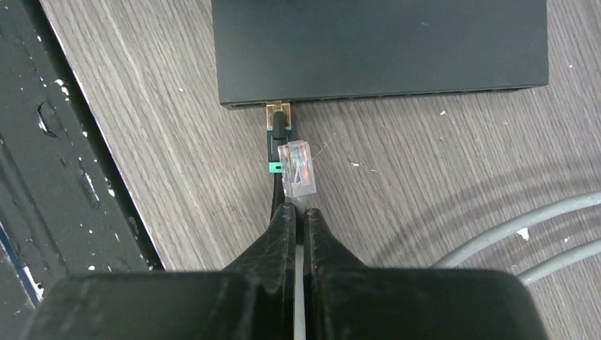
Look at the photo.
Please report the distance between the lens and the point at column 39, row 1. (in inches) No need to be exact. Answer: 7 inches.
Please report the distance between the lens and the point at column 378, row 196. (in inches) No need to be exact. Answer: 7 inches.
Please report the distance between the lens and the point at column 119, row 210. (in inches) No need to be exact. Answer: 7 inches.
